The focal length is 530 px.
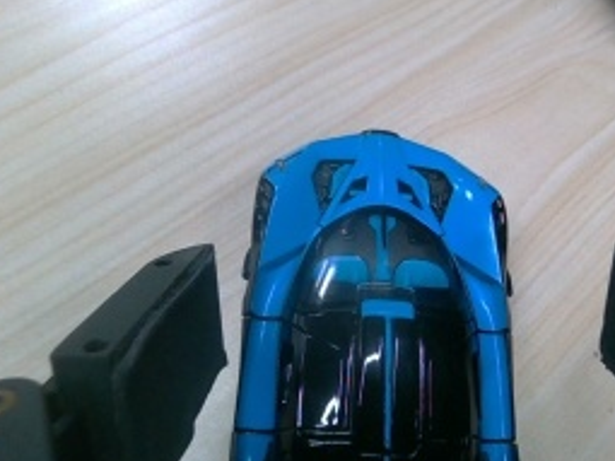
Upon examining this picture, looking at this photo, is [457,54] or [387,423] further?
[457,54]

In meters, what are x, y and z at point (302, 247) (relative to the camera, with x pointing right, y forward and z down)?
(-0.001, 0.129, 0.004)

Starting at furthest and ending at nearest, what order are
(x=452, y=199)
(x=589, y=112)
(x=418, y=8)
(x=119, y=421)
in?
(x=418, y=8), (x=589, y=112), (x=452, y=199), (x=119, y=421)

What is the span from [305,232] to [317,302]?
2.0 cm

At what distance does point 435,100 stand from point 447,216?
0.214ft

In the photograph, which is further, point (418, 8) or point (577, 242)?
point (418, 8)

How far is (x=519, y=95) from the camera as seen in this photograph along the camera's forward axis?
18.5 centimetres

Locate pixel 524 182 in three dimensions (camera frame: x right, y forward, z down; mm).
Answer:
(73, 168, -16)

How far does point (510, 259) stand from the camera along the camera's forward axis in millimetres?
156

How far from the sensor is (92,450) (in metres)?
0.07

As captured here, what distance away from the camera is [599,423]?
13.5 centimetres

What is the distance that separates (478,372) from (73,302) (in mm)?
109

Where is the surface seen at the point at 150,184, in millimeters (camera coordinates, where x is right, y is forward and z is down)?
(-47, 166, -14)

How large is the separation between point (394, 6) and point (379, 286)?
0.430 ft

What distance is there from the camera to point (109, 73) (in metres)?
0.18

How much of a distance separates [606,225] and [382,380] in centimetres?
10.4

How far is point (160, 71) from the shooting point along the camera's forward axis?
18.6cm

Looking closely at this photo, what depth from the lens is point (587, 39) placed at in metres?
0.20

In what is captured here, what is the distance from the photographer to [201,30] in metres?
0.19

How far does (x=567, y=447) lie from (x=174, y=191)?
0.440 feet

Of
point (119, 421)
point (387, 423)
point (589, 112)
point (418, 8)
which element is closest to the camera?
point (119, 421)

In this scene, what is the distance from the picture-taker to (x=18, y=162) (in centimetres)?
16.9

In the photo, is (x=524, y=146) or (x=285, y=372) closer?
(x=285, y=372)
